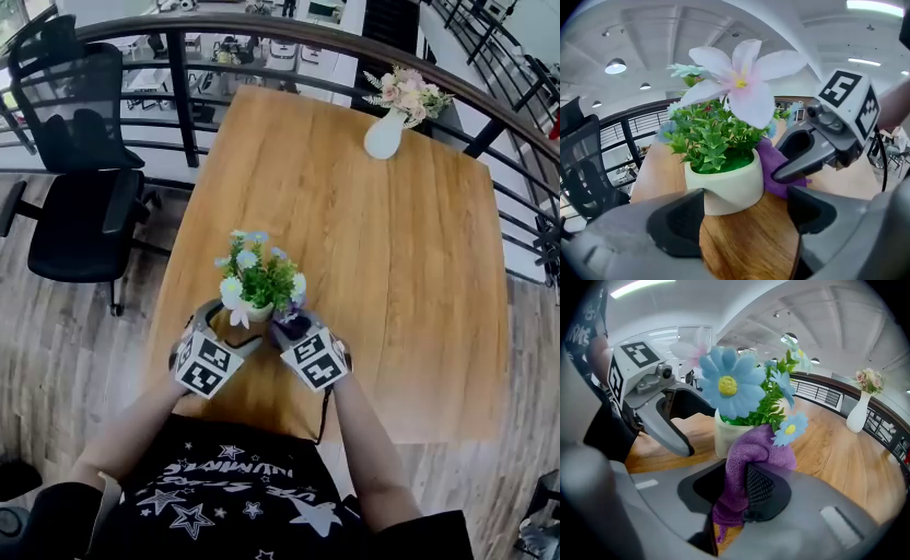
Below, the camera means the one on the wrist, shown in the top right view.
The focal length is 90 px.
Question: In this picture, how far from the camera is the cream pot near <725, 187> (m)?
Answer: Roughly 0.106 metres

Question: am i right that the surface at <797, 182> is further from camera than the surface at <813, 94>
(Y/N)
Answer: N

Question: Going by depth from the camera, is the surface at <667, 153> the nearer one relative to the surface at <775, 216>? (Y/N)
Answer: N

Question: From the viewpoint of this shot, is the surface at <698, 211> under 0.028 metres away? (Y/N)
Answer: N

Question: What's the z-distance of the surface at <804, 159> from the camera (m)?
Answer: Roughly 0.108 metres

